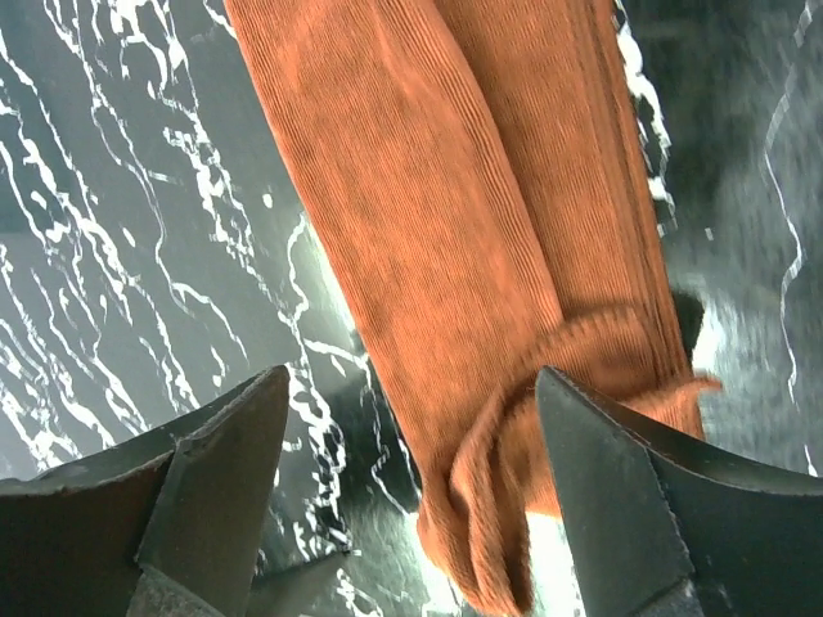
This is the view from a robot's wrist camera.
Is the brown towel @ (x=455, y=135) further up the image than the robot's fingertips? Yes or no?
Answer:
yes
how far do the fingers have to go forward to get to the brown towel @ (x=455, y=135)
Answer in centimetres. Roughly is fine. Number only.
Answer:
8
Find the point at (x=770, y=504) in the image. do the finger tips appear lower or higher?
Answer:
higher
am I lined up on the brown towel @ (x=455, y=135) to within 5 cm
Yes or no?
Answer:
yes
